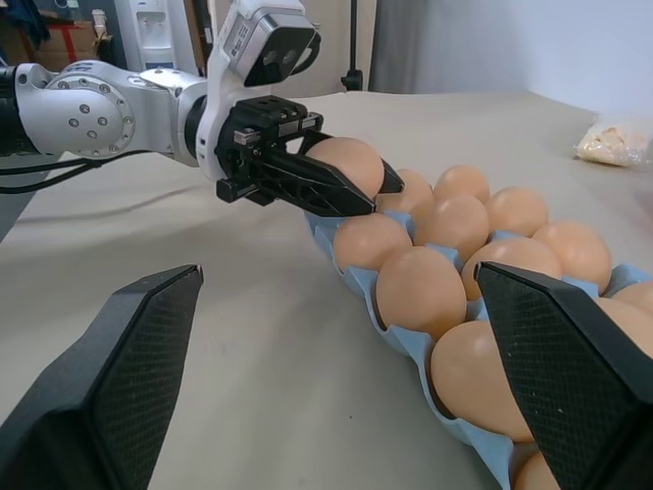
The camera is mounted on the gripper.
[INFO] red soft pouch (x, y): No red soft pouch visible
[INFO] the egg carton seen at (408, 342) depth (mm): 172
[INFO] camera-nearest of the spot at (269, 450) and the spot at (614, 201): spot at (269, 450)
